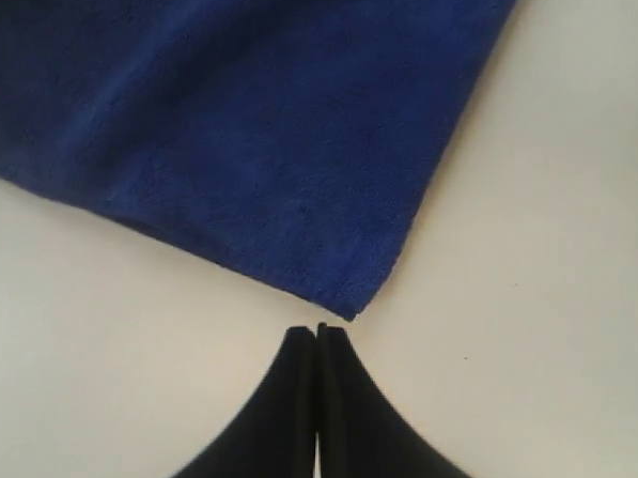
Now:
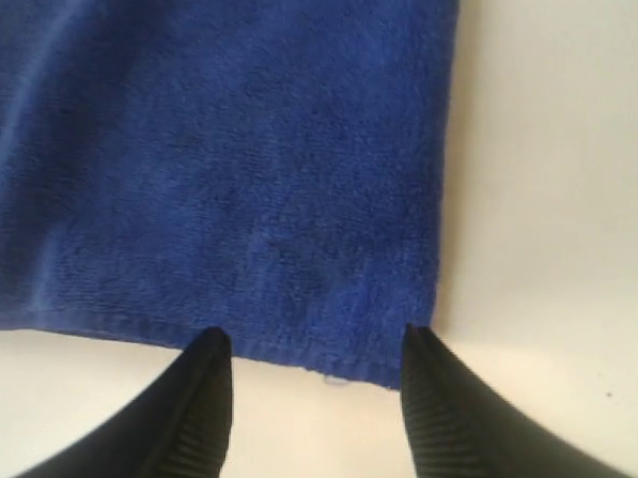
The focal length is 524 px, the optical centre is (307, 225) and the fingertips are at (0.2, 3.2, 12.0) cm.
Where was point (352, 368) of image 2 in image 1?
[328, 299]
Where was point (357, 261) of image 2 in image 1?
[351, 237]
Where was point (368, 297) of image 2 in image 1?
[351, 261]
